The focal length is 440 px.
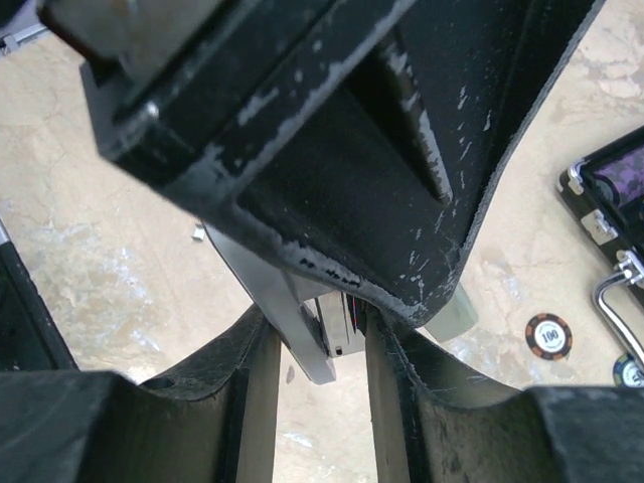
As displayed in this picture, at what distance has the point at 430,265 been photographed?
0.092m

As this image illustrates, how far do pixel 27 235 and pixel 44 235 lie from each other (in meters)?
0.016

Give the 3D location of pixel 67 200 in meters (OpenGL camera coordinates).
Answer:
(-0.237, 0.038, -0.407)

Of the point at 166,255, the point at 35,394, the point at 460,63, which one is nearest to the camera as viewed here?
the point at 35,394

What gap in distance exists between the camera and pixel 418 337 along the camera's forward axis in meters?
0.101

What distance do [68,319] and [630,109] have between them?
57.8cm

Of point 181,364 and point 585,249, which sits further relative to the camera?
point 585,249

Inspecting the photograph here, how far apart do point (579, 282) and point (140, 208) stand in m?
0.405

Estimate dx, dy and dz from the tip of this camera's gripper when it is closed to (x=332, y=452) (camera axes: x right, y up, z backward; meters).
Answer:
(0.008, -0.139, -0.196)

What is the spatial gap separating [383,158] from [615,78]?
0.521 m

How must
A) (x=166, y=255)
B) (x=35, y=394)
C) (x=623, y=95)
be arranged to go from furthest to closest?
(x=623, y=95) > (x=166, y=255) > (x=35, y=394)

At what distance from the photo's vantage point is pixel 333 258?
0.210 ft

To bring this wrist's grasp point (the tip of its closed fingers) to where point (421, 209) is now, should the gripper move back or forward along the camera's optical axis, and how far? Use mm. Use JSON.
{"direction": "back", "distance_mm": 70}

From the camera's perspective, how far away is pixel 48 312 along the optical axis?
1.234ft

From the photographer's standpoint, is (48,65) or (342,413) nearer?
(342,413)

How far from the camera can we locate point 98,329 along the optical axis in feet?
1.218

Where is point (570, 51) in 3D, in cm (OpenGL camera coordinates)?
(3.9, 3.0, -6.7)

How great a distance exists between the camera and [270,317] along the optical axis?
10.5 centimetres

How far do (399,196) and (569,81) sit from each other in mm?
484

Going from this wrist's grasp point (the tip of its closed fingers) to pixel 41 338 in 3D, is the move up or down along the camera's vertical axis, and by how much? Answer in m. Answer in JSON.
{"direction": "down", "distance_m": 0.053}

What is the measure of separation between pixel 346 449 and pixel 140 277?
0.228 m

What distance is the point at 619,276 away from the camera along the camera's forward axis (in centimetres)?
35.9

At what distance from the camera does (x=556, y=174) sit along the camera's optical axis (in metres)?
0.420

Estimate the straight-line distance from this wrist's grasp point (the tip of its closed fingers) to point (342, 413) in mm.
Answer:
234

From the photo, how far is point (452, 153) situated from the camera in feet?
0.233

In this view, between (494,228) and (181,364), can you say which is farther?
(494,228)

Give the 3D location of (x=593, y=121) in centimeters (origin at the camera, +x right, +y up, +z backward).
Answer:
(27.6, 12.3, -43.9)
